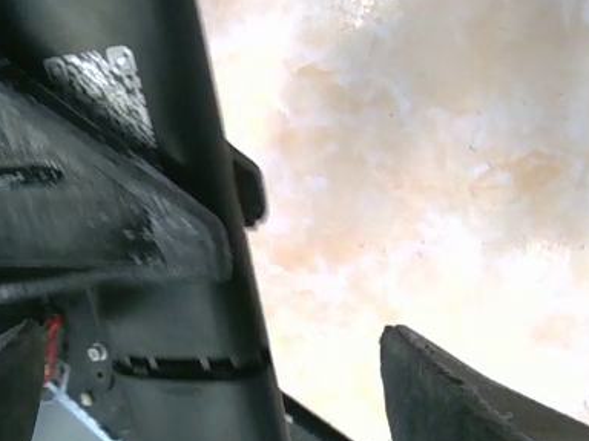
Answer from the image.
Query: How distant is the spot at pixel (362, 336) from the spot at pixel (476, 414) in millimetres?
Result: ~263 millimetres.
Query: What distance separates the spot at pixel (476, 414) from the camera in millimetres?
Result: ~96 millimetres.
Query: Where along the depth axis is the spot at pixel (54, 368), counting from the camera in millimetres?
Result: ~497 millimetres.
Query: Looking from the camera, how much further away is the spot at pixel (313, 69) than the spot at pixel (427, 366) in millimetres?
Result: ~220 millimetres.
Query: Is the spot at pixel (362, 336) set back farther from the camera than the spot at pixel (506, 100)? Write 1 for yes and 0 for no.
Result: 1
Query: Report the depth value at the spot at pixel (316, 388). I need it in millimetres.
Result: ~379 millimetres.
